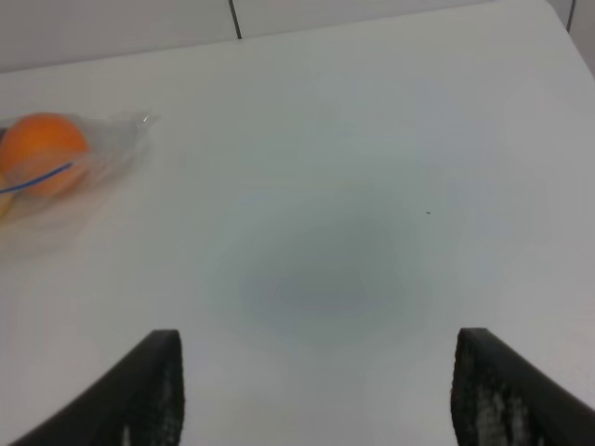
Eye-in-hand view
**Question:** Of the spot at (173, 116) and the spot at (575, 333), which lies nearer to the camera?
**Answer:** the spot at (575, 333)

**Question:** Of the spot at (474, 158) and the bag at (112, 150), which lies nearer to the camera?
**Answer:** the spot at (474, 158)

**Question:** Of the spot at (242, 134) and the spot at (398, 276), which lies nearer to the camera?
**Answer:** the spot at (398, 276)

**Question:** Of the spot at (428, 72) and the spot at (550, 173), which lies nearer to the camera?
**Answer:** the spot at (550, 173)

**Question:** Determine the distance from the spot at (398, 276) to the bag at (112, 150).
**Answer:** 0.319 m

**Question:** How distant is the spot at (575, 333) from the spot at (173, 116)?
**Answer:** 0.420 m

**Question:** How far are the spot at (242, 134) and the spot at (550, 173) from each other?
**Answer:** 0.280 m

